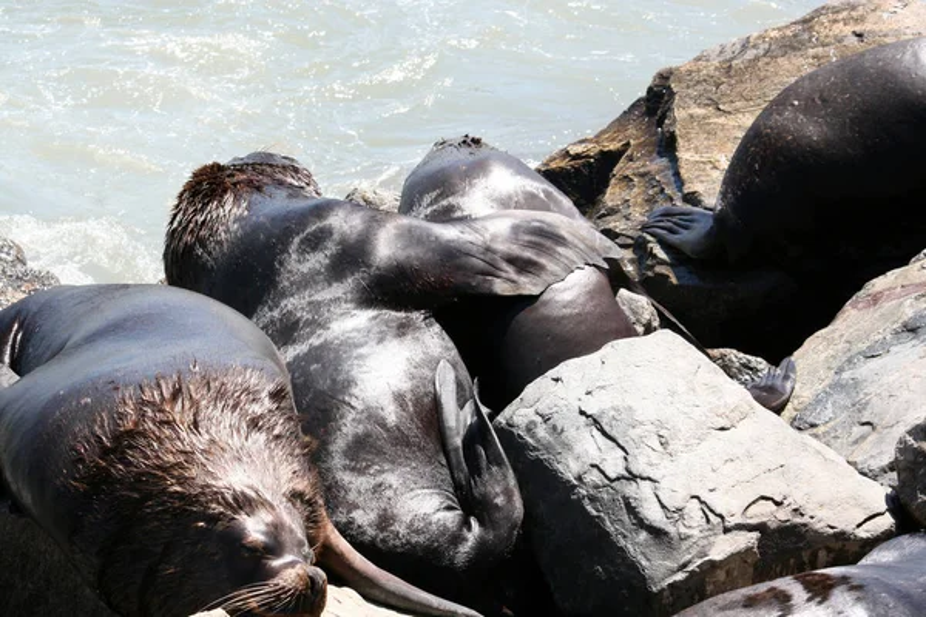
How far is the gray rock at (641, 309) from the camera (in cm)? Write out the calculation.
Endpoints: (623, 288), (652, 332)
Actual size ≈ 21.7 cm
Size in pixels = √((652 - 623)² + (332 - 288)²) = 53 px
Focal length ≈ 2930 px
Distance = focal length · actual size / size in pixels = 2930 · 21.7 / 53 = 1199.6 cm
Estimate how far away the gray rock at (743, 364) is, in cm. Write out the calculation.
Endpoints: (706, 348), (770, 368)
Actual size ≈ 27.8 cm
Size in pixels = √((770 - 706)² + (368 - 348)²) = 67 px
Distance = focal length · actual size / size in pixels = 2930 · 27.8 / 67 = 1215.7 cm
